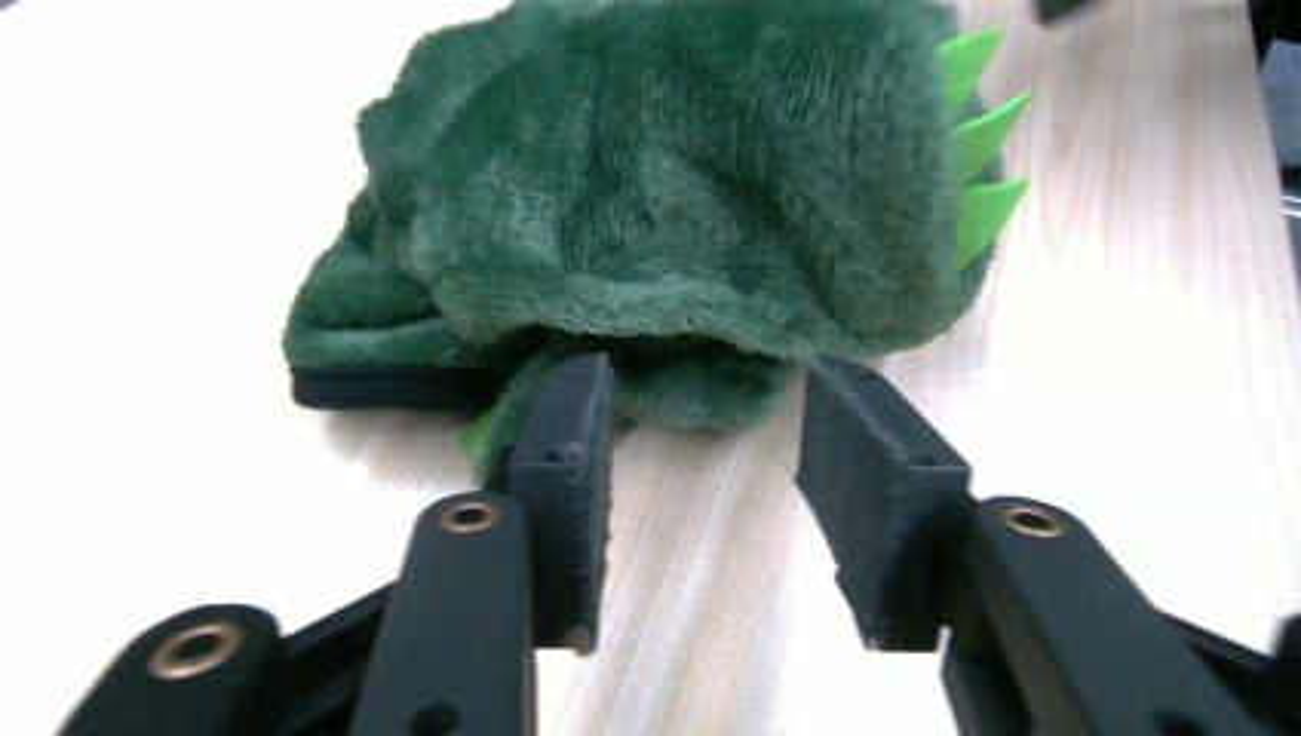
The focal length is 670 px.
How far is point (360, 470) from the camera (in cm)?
16.7
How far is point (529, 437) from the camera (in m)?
0.080
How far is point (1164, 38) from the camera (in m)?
0.263
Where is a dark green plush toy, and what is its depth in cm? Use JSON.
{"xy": [685, 188], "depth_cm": 12.8}
